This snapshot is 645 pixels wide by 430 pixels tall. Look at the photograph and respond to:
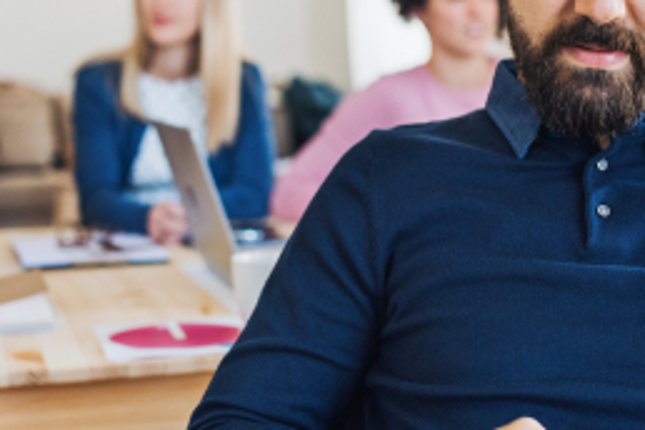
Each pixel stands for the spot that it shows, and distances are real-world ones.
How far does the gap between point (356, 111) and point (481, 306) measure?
1.47 meters

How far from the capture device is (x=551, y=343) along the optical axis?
106 cm

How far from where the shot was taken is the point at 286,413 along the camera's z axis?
3.69 ft

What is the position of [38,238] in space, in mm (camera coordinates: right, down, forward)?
(-636, 50, 2567)

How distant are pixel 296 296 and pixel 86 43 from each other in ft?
18.6

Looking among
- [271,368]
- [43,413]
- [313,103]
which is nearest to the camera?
[271,368]

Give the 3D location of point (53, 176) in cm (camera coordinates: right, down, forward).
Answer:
(-127, -19, 537)

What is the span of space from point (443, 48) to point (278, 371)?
5.23ft

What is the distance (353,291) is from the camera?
3.78 feet

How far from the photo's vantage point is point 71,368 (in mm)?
1572

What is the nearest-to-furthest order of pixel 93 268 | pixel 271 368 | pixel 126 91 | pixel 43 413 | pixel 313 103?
pixel 271 368, pixel 43 413, pixel 93 268, pixel 126 91, pixel 313 103

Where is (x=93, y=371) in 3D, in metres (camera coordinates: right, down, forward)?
(-0.31, 0.21, 1.58)

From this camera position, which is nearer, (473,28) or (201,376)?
(201,376)

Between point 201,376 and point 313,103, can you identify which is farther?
point 313,103

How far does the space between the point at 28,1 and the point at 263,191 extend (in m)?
3.95

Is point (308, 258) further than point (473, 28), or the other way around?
point (473, 28)

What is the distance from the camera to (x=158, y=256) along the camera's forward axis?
233 cm

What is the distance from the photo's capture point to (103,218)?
2.73 metres

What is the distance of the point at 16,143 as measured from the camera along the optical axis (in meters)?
5.50

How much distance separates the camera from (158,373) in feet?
5.30

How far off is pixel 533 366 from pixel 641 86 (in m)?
0.30

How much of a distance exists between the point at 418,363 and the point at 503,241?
0.48 feet

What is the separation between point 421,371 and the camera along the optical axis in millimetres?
1101
